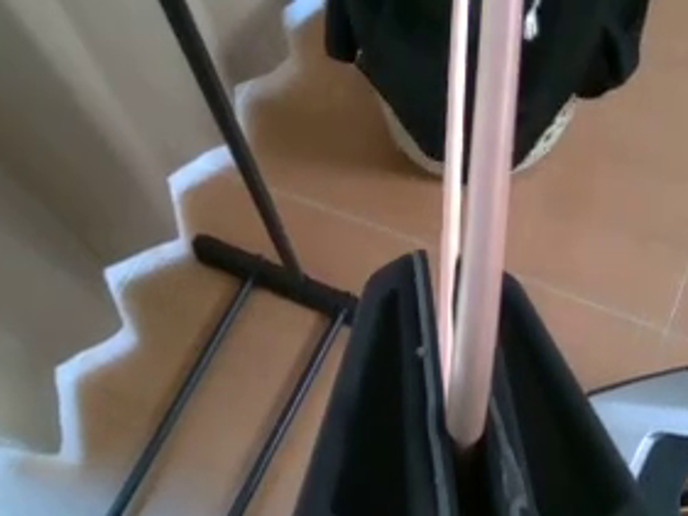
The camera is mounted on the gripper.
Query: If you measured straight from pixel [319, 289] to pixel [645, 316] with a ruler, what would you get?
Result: 0.51m
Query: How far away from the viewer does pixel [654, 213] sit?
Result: 1.30m
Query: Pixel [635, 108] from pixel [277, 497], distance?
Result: 0.90m
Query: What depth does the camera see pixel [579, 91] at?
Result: 1.21m
